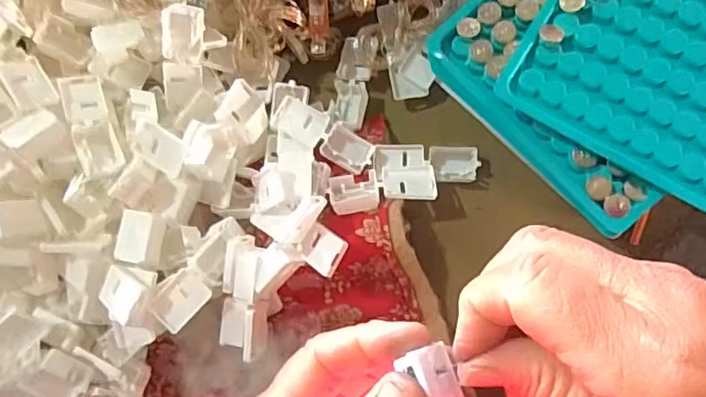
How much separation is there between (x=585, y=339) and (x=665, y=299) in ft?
0.09

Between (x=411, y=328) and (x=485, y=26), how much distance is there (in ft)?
0.51

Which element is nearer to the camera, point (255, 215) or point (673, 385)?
point (673, 385)

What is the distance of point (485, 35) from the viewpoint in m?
0.28

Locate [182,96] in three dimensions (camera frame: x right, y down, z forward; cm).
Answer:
(-9.1, -5.5, 30.2)

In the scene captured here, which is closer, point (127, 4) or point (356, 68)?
point (127, 4)

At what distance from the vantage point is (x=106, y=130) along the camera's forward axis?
27.7 centimetres

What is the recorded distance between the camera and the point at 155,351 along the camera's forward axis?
30.8 centimetres

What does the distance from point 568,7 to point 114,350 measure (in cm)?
27.6

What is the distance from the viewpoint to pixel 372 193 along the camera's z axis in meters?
0.29

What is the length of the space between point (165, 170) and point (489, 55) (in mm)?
170

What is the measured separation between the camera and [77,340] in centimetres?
28.1

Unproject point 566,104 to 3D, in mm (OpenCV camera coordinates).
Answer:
(100, -44, 262)

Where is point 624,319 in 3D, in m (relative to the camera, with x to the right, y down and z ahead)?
(0.077, 0.035, 0.160)

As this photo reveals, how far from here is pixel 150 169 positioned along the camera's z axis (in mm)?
276

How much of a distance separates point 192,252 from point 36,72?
0.12 metres

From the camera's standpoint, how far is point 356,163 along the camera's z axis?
0.988 ft

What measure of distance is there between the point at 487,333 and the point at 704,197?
0.436ft

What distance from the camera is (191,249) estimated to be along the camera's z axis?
277 mm

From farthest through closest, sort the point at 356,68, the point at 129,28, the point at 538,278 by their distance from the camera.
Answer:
the point at 356,68
the point at 129,28
the point at 538,278

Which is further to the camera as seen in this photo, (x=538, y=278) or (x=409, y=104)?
(x=409, y=104)

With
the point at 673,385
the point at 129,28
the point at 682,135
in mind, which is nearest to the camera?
the point at 673,385

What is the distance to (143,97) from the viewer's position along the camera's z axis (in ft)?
0.94
